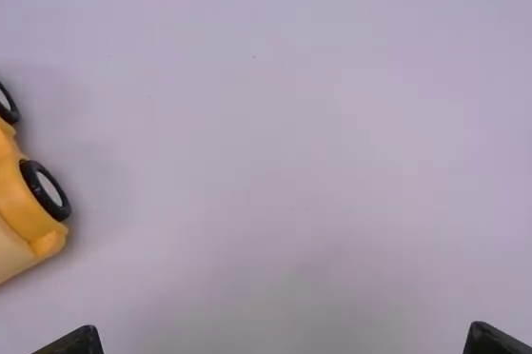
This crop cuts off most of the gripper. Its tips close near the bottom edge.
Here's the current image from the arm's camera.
Input: Operator question: how far should I jog the arm left/right and up/down to center on the yellow vehicle at (13, 200), in centimetres? Round it. Just the number. Positive means right and down.
Output: (-9, -2)
